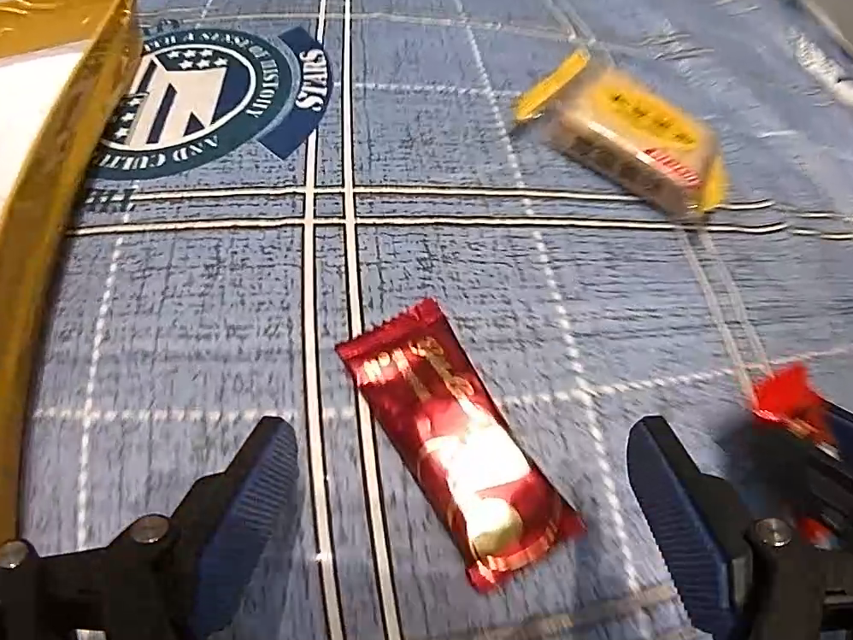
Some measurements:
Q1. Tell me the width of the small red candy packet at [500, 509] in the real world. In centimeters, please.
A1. 3.0

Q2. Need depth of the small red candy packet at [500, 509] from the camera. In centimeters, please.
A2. 13.2

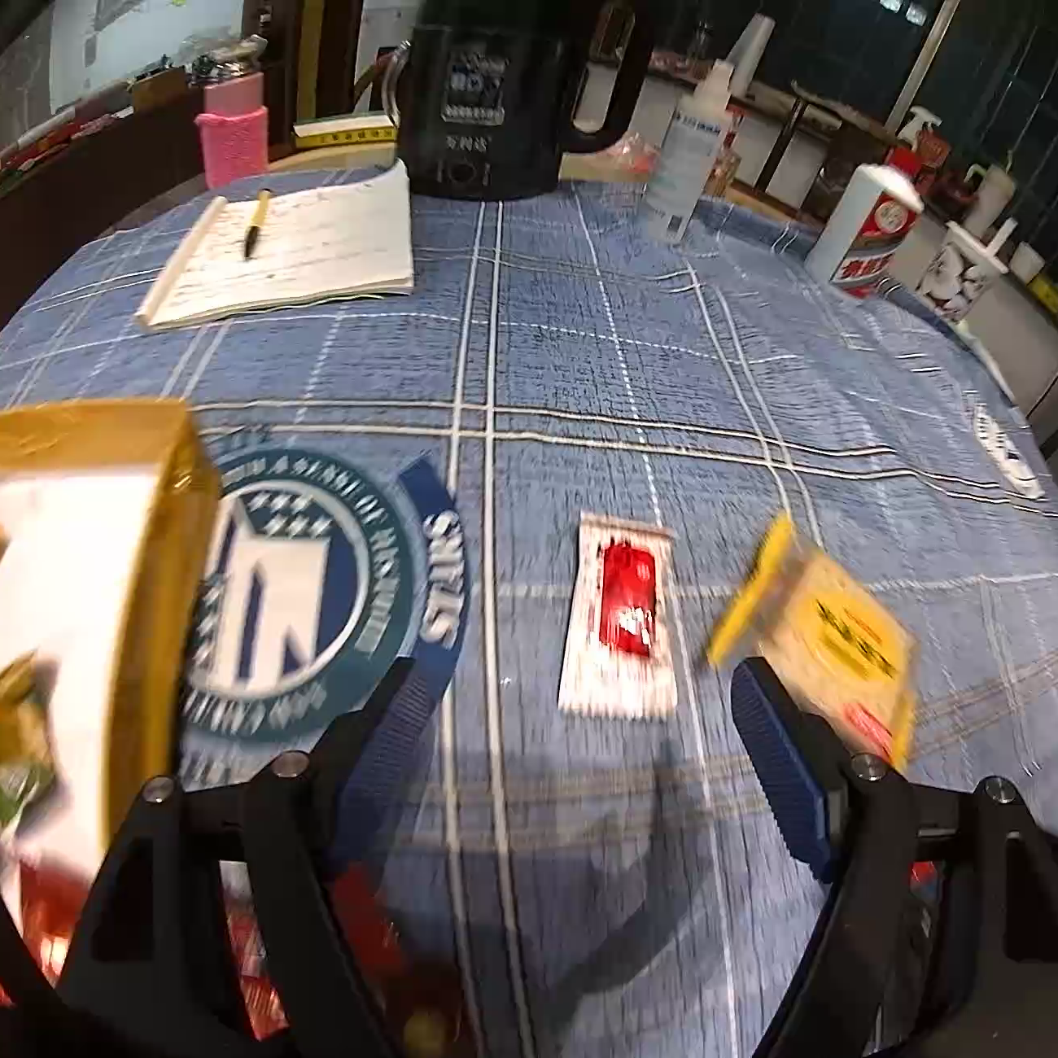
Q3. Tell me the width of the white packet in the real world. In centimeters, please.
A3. 3.3

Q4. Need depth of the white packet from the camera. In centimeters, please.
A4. 15.9

